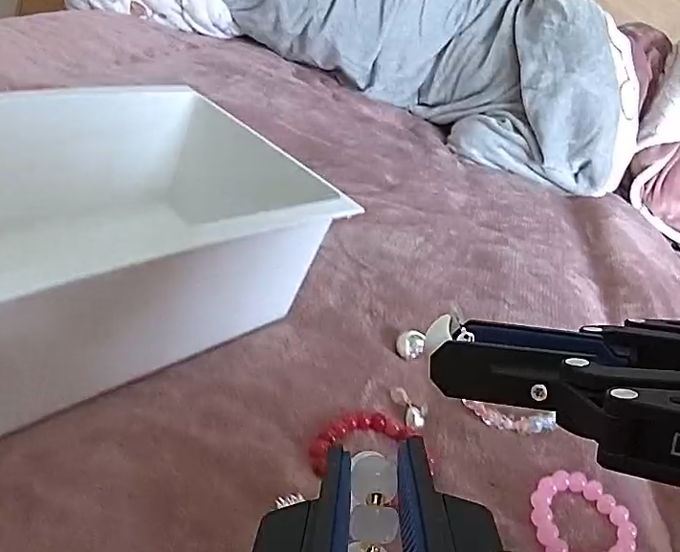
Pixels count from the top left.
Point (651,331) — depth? ~184 millimeters
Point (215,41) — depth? ~995 millimeters
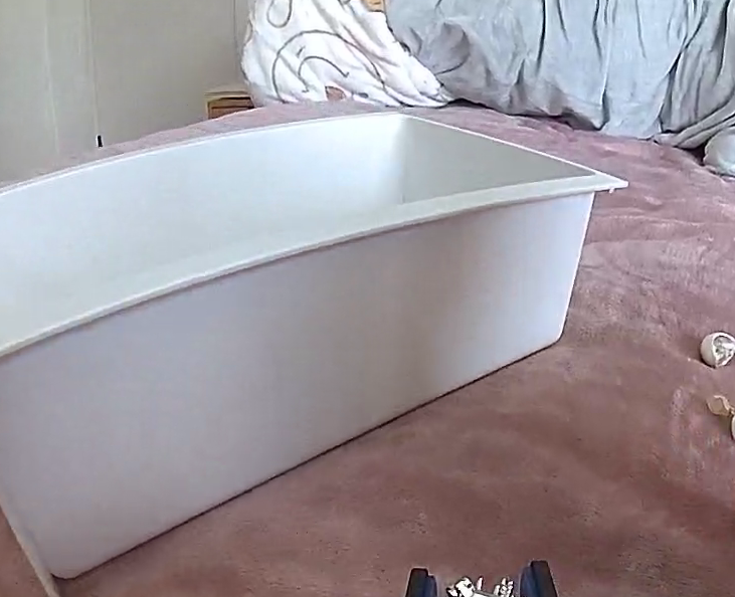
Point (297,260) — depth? ~190 millimeters
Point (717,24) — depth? ~775 millimeters
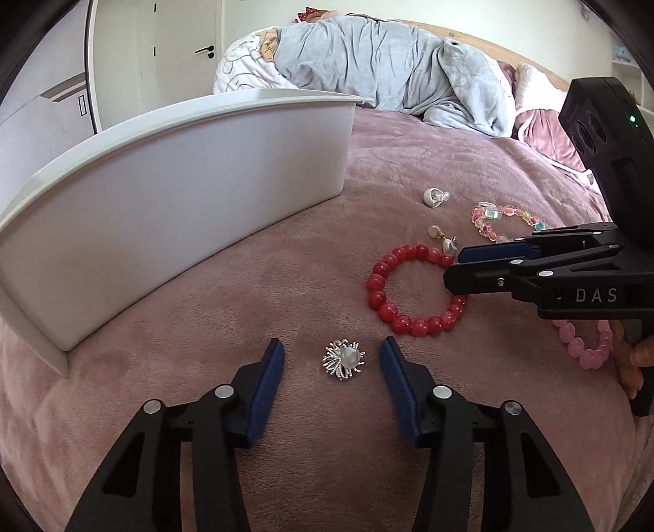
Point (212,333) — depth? ~108 millimeters
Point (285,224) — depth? ~181 millimeters
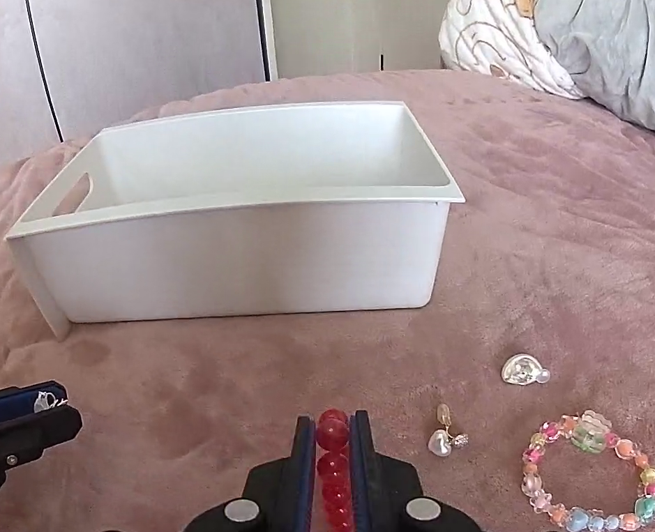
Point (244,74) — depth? ~1699 millimeters
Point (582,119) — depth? ~672 millimeters
